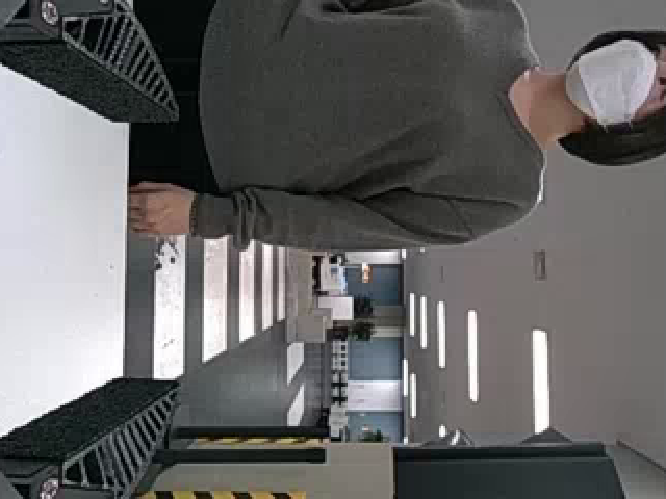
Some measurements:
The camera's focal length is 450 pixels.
1. what depth is the spot at (59, 208) at
Roughly is fine. Reply in plain English.
Roughly 0.5 meters.
2. Need depth of the spot at (394, 283) from the camera. Roughly is fine. Reply in plain English.
Estimated at 13.8 meters.
3. Compare the depth of the spot at (184, 462) and the spot at (621, 391); which is closer to the camera? Reply in plain English.
The spot at (184, 462), it seems.
